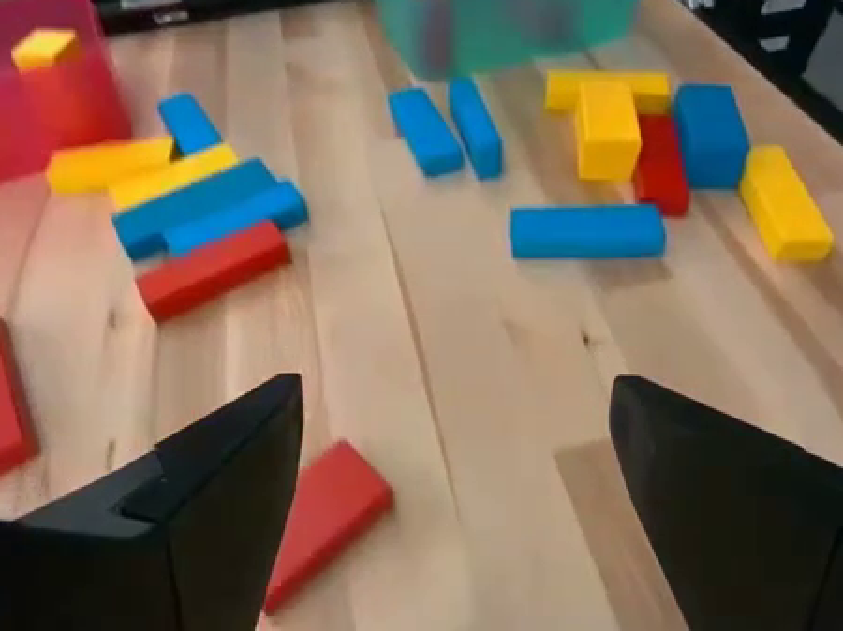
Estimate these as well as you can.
Which one's closer to my fingers, the blue block @ [598, 231] or the yellow block @ [795, 229]?
=> Looks like the blue block.
How much left-right adjustment before the fingers are lined up with the red block @ [199, 276] (millimetres)? Roughly is fine.
=> Should be 114 millimetres left.
How far forward along the tool axis does the red block @ [199, 276] sit relative to the gripper's fingertips (millimetres)? Roughly is fine.
=> 190 millimetres.
